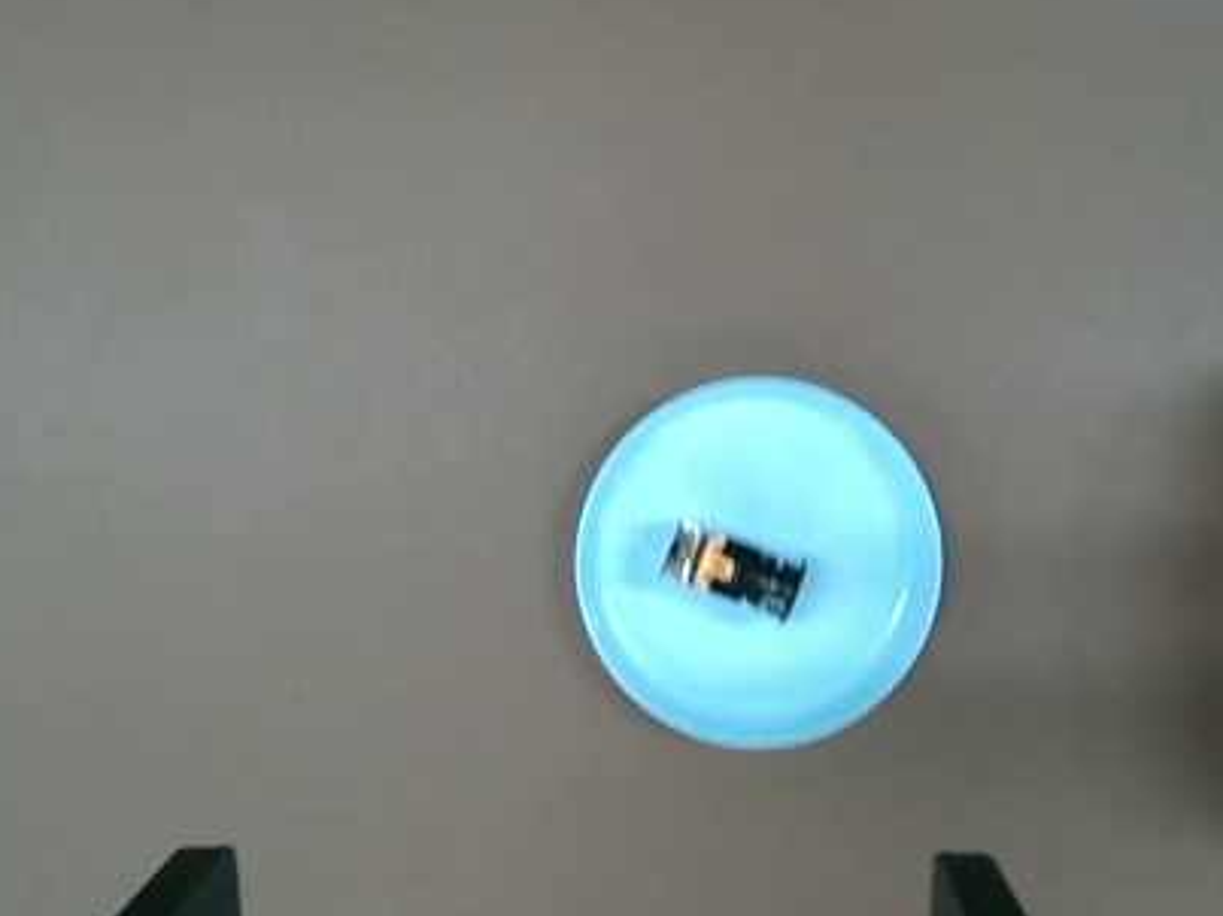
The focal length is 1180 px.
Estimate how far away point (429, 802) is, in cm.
61.0
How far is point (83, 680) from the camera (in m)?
0.604
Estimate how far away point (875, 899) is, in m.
0.617
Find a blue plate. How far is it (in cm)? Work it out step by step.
Pixel: (760, 459)
Endpoints: (760, 377), (760, 747)
Size in the image = 747 − 377 = 370 px
Real size ≈ 18.9 cm
Distance from the camera = focal length × real size ÷ size in the image = 1180 × 18.9 ÷ 370 = 60.3 cm
